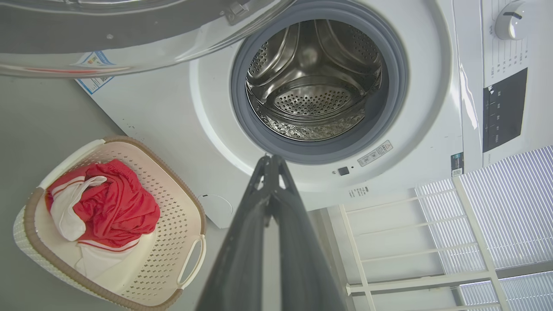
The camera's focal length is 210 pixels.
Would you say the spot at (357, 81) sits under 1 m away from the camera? Yes
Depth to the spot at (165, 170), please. 47.4 cm
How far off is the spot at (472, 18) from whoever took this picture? 31.4 cm
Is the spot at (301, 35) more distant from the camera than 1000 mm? No
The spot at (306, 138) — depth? 55.8 cm
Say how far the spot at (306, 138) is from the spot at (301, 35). 38.9 cm
